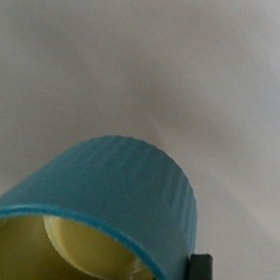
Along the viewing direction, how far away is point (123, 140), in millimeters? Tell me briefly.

In camera coordinates, point (123, 140) has a depth of 197 mm.

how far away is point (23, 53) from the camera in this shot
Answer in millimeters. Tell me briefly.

Looking through the camera, point (23, 53) is about 262 mm away.

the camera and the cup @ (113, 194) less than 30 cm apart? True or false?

True.

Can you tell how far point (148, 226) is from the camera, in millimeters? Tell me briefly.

The range from the camera to point (148, 226) is 136 mm.

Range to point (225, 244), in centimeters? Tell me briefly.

From the viewpoint of this photo, point (225, 244) is 27 cm away.

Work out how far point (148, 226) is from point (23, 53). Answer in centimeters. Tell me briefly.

Taking depth into account, point (148, 226) and point (23, 53) are 16 cm apart.

